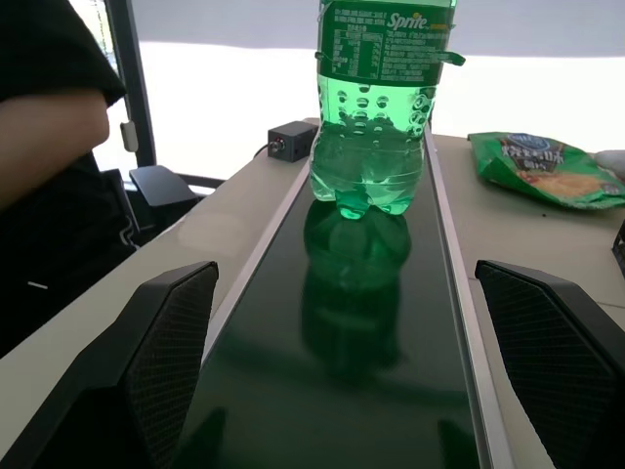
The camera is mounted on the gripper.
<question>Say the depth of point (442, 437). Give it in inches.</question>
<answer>4.1 inches or so.</answer>
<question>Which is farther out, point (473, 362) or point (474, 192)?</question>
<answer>Point (474, 192) is the more distant one.</answer>
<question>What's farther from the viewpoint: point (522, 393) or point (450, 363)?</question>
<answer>Point (450, 363) is more distant.</answer>
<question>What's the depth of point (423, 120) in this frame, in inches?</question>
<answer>Close to 7.8 inches.</answer>
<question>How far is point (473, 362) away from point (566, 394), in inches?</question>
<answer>About 2.3 inches, straight-line.</answer>
